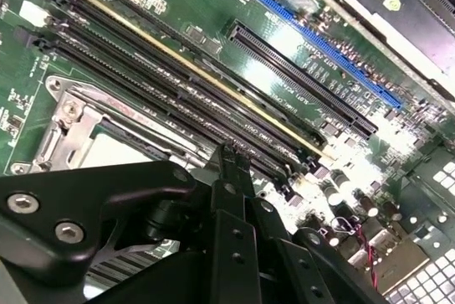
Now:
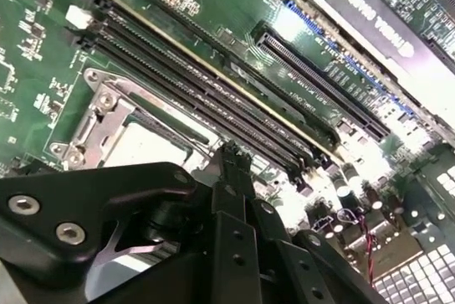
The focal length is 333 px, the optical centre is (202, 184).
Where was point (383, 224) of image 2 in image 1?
[382, 234]
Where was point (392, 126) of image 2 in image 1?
[379, 124]
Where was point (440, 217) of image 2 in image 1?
[441, 220]
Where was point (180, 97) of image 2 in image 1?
[151, 103]
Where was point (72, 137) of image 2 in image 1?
[35, 155]
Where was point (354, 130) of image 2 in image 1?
[339, 130]
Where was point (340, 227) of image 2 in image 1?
[336, 240]
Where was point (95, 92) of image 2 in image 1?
[59, 102]
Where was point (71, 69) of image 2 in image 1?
[31, 79]
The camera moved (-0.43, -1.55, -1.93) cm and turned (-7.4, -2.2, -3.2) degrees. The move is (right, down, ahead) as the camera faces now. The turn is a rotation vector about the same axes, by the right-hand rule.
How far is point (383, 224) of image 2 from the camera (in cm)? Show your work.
Same point in image 1: (382, 234)
Lens distortion: small
Without the rotation = (382, 234) rotated by (7.4, 2.2, 3.2) degrees = (394, 202)
Shift in y = 202 - 224 = -22 px
Pixels from centre = 202 - 184 = 18 px
Depth = (focal length * move down - pixels from centre * move ahead) / shift = (333 * (-1.55) - 18 * (-1.93)) / (-22) = (-516.15 - (-34.74)) / (-22) = -481.41 / (-22) = 21.9 cm
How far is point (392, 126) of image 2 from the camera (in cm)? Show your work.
Same point in image 1: (379, 124)
Lens distortion: small
Without the rotation = (379, 124) rotated by (7.4, 2.2, 3.2) degrees = (406, 87)
Shift in y = 87 - 126 = -39 px
Pixels from centre = 87 - 184 = -97 px
Depth = (focal length * move down - pixels from centre * move ahead) / shift = (333 * (-1.55) - (-97) * (-1.93)) / (-39) = (-516.15 - 187.21) / (-39) = -703.36 / (-39) = 18.0 cm
